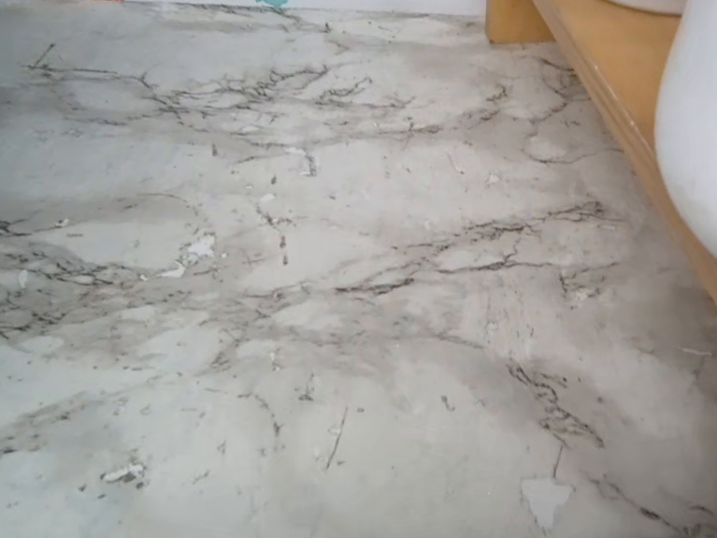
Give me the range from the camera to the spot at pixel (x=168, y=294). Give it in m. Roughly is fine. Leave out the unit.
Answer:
0.26
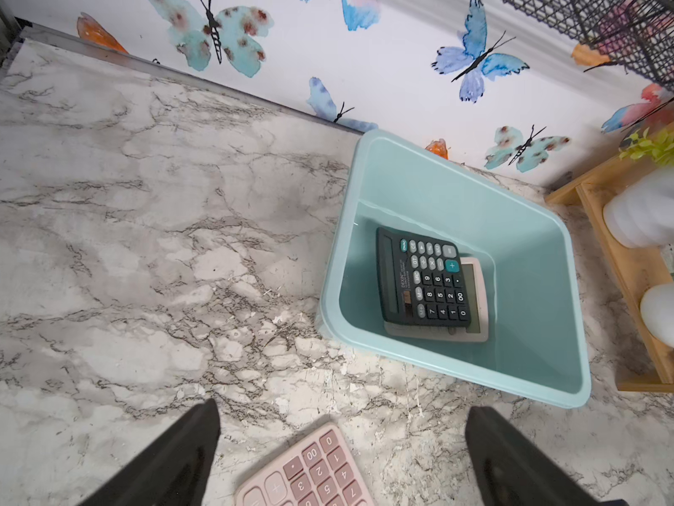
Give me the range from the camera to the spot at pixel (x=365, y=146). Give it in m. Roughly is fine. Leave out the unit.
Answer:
0.29
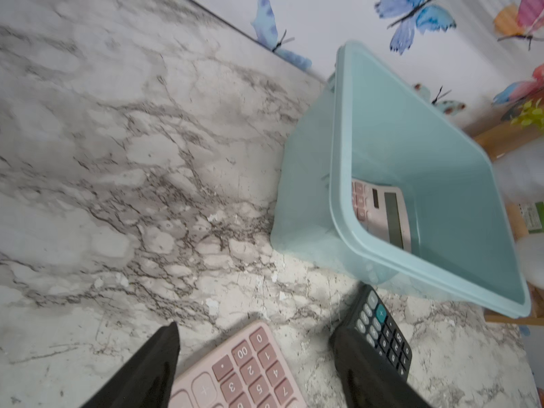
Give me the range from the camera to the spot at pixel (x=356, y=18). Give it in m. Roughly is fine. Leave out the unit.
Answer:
0.39
